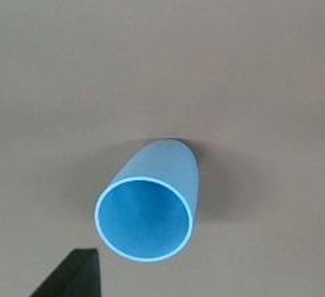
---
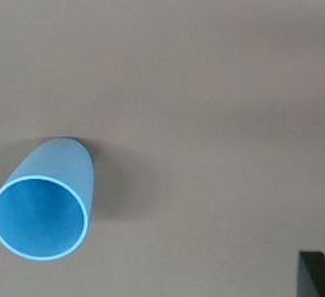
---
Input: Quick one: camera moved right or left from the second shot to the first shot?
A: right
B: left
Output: B
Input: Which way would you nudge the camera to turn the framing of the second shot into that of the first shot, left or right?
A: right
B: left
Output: B
